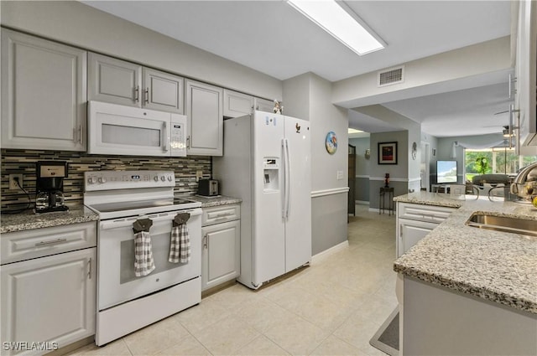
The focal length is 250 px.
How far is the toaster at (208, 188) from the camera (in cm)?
277.3
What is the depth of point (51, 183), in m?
1.854
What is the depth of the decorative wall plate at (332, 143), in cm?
354.3
